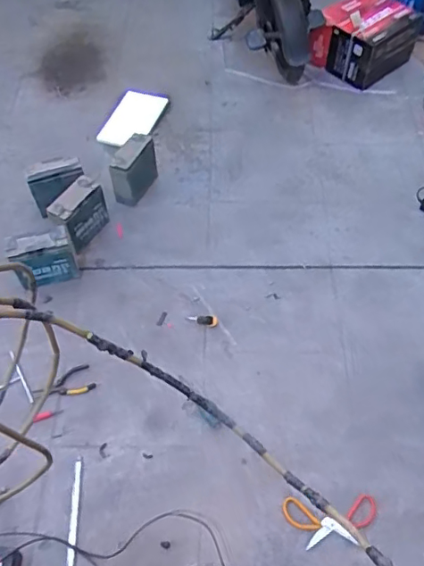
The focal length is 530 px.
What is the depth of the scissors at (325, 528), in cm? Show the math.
Edges: (283, 517), (377, 513)
Physical span across the view ≈ 22.2 cm
Span in pixels = √((377 - 283)² + (517 - 513)²) = 94 px
Depth = focal length · physical span / span in pixels = 530 · 22.2 / 94 = 125.2 cm
